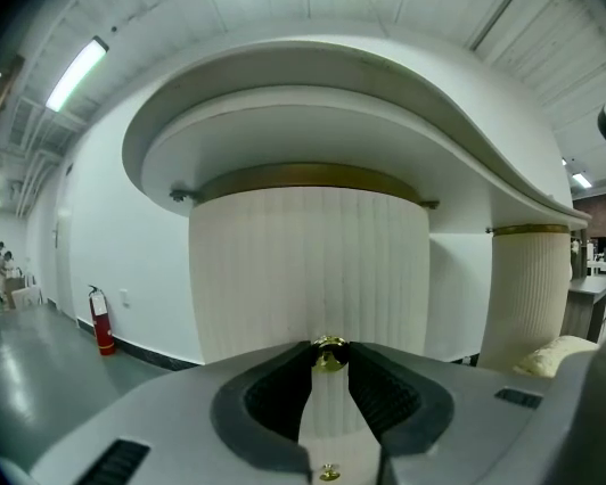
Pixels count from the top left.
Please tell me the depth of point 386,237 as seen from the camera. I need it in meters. 0.123
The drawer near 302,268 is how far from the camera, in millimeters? 120
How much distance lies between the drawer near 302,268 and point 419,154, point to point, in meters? 0.130
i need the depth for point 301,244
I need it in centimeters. 12.1
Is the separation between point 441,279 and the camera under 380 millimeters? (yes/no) no
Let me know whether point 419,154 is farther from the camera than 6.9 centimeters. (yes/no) yes
